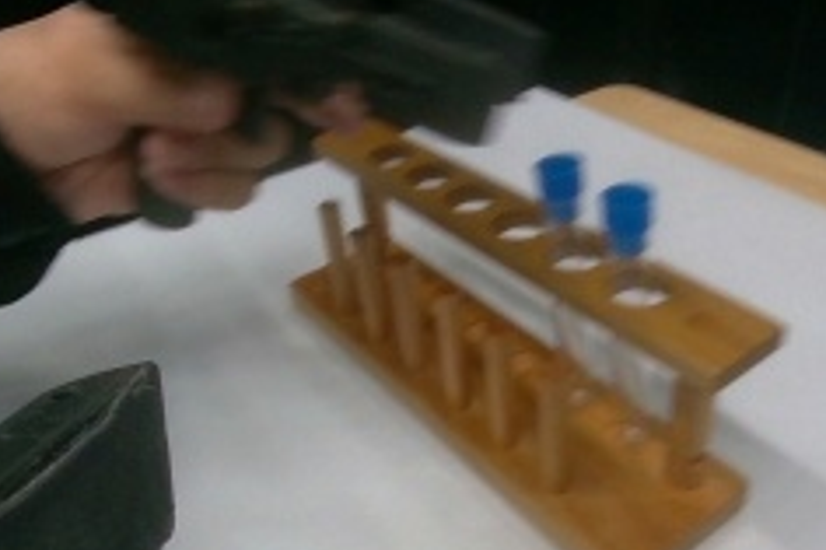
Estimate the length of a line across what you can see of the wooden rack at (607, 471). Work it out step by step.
Physical size ≈ 21.0 cm
Opposite edges: (324, 266), (744, 484)
Size in the image = √((744 - 324)² + (484 - 266)²) = 473 px
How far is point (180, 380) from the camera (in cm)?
37.2
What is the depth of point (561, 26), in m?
1.548
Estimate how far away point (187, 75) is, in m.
0.241
